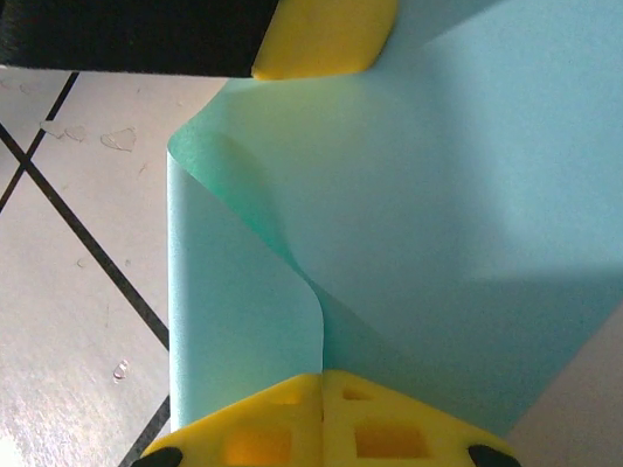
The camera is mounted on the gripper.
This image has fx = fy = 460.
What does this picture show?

A gripper with yellow fingers is holding the folded-over edge of a light blue sheet on a pale surface with dark lines, with a black and yellow object at the top.

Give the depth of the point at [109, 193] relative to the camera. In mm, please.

135 millimetres

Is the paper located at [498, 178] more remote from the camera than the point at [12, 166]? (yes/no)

no

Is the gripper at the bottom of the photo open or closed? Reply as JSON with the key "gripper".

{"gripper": "closed"}

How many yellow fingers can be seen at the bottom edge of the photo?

Two yellow fingers

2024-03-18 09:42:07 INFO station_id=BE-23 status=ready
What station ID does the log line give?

The station ID is BE-23.

